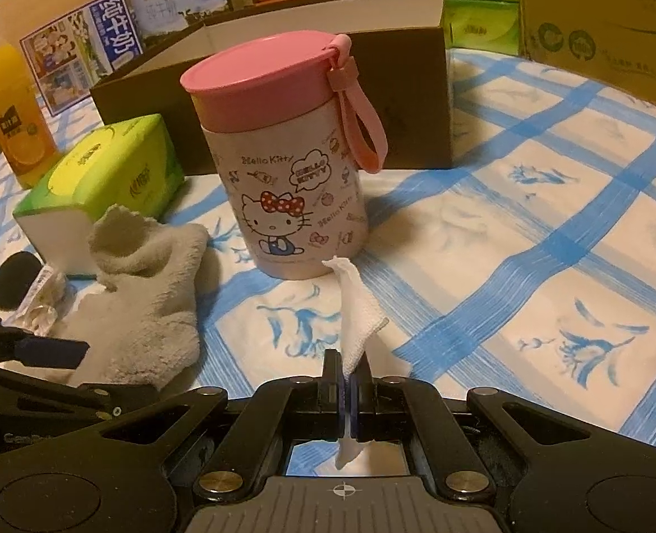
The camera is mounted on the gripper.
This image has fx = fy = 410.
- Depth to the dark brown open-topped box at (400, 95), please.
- ~28.7cm.
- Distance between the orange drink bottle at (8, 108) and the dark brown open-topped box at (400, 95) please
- ~55.1cm.
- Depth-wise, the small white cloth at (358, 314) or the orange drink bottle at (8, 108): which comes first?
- The small white cloth.
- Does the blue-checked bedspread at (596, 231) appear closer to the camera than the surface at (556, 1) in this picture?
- Yep.
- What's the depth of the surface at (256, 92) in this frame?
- ~18.7cm.
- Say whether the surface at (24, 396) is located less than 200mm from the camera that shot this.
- Yep.
